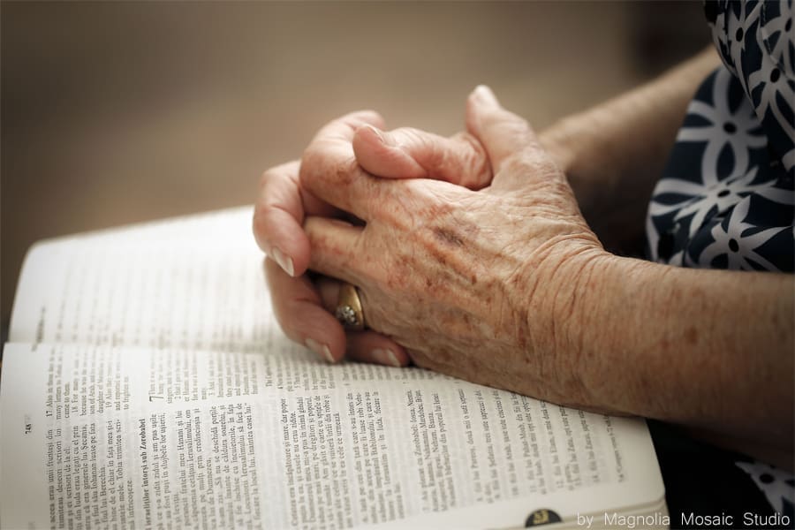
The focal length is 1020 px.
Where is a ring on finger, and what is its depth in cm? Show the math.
Pixel: (349, 308)
Endpoints: (344, 282), (354, 330)
Apparent size = sqrt((354 - 344)^2 + (330 - 282)^2) = 49 px
Physical size: about 1.9 cm
Depth = focal length * physical size / apparent size = 1020 * 1.9 / 49 = 39.6 cm
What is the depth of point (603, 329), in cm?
32.8
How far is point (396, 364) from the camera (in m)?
0.382
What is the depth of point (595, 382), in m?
0.332
